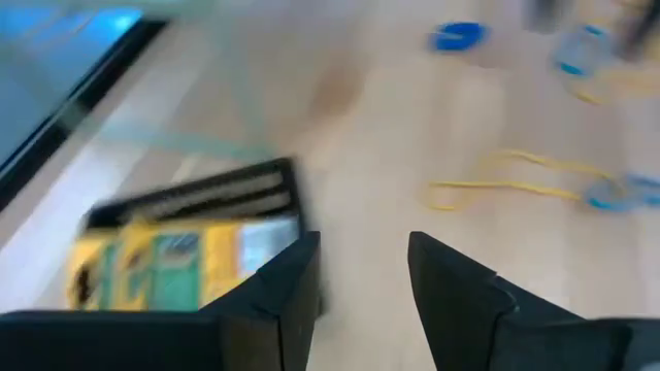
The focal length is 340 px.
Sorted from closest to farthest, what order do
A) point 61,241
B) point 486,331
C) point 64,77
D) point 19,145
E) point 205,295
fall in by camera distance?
point 486,331 → point 205,295 → point 61,241 → point 19,145 → point 64,77

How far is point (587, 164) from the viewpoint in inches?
10.58

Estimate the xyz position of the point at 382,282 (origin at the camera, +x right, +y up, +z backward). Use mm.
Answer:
(35, -68, -240)

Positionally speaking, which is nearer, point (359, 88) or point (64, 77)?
point (359, 88)

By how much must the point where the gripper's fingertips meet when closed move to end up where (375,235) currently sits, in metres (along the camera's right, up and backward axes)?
(0.023, -0.017, -0.149)

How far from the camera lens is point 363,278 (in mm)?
243

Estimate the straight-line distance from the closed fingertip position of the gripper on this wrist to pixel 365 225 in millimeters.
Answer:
156

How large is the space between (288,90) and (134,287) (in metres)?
0.233

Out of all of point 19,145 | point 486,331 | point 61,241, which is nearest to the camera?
point 486,331

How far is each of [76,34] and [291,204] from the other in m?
0.395

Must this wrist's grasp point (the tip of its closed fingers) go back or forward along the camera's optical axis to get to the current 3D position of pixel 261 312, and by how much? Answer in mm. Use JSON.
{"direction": "back", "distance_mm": 52}

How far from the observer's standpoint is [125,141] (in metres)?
0.339

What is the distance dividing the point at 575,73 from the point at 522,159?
0.122 meters

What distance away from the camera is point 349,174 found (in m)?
0.290

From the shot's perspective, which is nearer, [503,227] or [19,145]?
[503,227]

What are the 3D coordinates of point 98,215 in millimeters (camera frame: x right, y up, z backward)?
(-166, -19, -234)

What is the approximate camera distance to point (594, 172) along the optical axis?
0.867ft

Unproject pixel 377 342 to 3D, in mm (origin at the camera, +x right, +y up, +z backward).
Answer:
(30, -102, -220)

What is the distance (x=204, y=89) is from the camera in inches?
14.46

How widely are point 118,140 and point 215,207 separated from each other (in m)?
0.173

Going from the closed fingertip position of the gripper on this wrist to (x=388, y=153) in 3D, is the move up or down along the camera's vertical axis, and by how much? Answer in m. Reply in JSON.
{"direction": "up", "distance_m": 0.051}

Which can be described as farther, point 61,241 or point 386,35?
point 386,35

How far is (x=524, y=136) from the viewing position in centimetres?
28.9

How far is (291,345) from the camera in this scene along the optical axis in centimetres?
6.7

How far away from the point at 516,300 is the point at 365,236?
7.75 inches

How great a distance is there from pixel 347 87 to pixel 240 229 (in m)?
0.187

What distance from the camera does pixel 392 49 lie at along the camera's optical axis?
1.202ft
